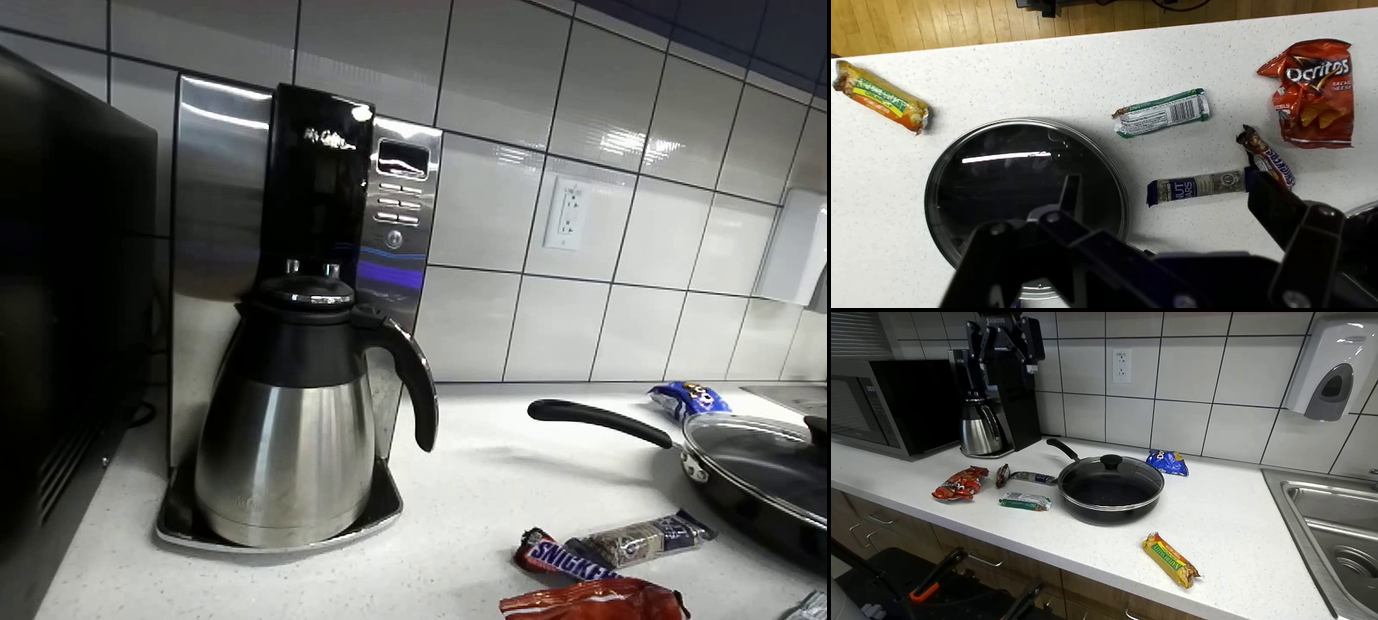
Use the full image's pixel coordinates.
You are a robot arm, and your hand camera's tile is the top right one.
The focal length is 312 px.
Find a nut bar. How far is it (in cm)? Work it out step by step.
Location: (1196, 187)
Edges: (1147, 194), (1245, 178)
Size in the image = sqrt((1245 - 1147)^2 + (194 - 178)^2) = 99 px
True size ≈ 14.7 cm
Depth = focal length * true size / size in the image = 312 * 14.7 / 99 = 46.3 cm
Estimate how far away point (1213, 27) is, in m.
0.412
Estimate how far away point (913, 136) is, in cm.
45.7
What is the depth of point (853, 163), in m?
0.469
